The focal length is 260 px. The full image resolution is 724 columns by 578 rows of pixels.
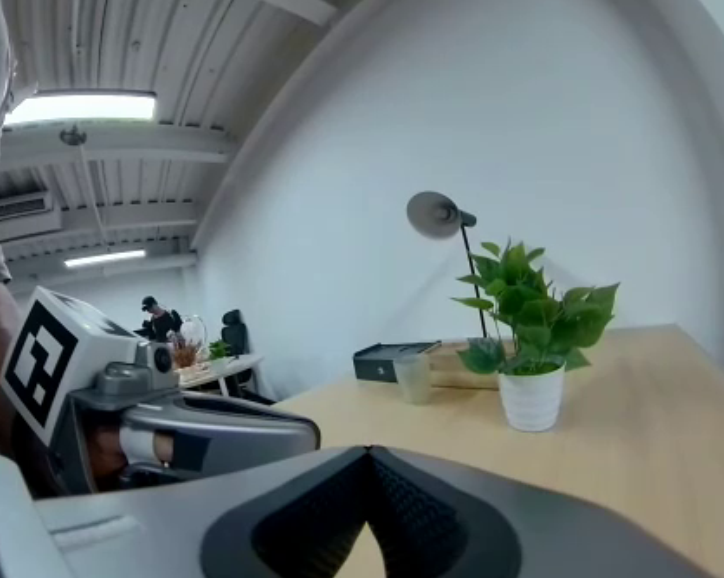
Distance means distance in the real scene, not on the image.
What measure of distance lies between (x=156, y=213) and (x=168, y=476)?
423.1 centimetres

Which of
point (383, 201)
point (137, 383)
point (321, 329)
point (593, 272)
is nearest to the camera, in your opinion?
point (137, 383)

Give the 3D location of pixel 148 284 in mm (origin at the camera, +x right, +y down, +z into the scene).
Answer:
(-3912, -183, 4093)

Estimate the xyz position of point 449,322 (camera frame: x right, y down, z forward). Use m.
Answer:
(0.378, 0.141, 1.087)

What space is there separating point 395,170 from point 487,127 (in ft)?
1.49

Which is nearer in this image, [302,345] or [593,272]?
[593,272]

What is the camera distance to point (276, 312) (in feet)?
7.31

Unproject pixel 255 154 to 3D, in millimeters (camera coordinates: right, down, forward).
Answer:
(-942, -1212, 2174)

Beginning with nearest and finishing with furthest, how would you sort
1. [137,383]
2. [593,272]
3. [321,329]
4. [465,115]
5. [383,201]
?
[137,383] → [593,272] → [465,115] → [383,201] → [321,329]

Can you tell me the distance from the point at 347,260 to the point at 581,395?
1.29m

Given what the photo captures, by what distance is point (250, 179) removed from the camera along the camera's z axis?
2.30 meters

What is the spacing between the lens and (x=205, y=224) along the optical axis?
132.68 inches

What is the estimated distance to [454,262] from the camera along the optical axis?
1.04m

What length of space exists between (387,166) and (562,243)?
2.755 feet

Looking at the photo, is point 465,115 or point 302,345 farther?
point 302,345

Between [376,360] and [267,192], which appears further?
[267,192]

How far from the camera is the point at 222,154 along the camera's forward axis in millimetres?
2277

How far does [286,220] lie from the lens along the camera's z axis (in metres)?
1.92

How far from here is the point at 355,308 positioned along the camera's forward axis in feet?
4.93

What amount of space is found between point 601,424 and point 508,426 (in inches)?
5.50

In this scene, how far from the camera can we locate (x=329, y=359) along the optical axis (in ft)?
5.72

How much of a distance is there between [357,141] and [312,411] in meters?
1.33

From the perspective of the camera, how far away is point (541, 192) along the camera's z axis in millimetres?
774
